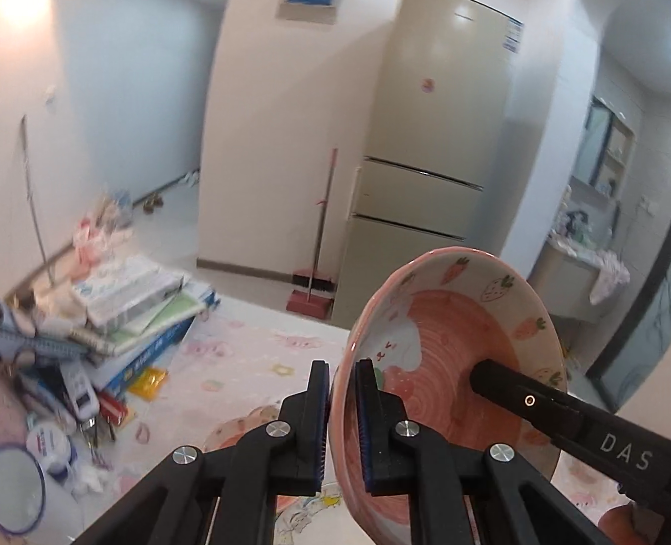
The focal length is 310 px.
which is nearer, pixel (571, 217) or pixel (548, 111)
Pixel (548, 111)
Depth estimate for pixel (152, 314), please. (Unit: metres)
Approximately 0.44 meters
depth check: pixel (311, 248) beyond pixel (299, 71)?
Yes
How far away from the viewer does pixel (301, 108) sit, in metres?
Approximately 1.48 meters
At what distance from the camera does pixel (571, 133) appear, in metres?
Approximately 1.04 meters
